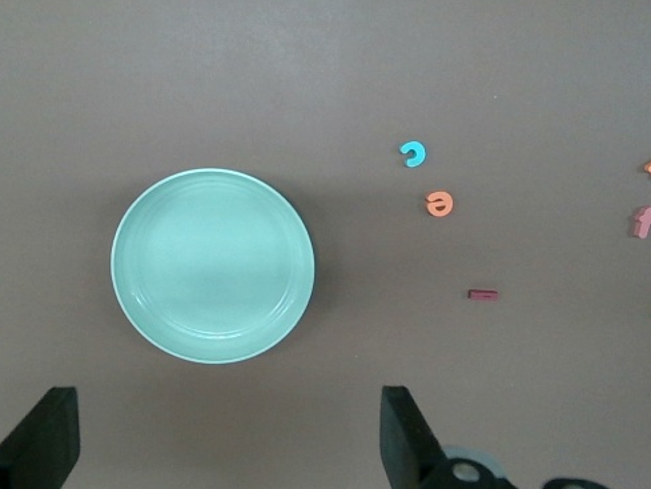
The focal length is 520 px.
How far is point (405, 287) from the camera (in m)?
0.529
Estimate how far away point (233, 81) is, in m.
0.493
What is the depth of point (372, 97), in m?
0.494
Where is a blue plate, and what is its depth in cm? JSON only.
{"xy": [213, 267], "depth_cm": 52.3}
